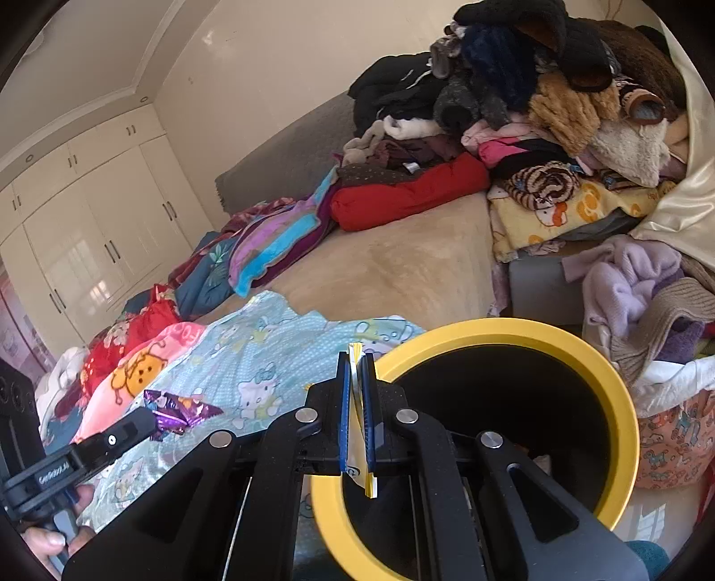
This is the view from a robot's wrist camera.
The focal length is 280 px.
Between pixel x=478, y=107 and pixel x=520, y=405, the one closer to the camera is pixel x=520, y=405.
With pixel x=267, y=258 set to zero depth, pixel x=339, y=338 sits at -17 in.
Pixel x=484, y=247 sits 26 in from the camera.
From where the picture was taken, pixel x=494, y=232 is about 28 in away.
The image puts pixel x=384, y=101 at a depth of 32 in.
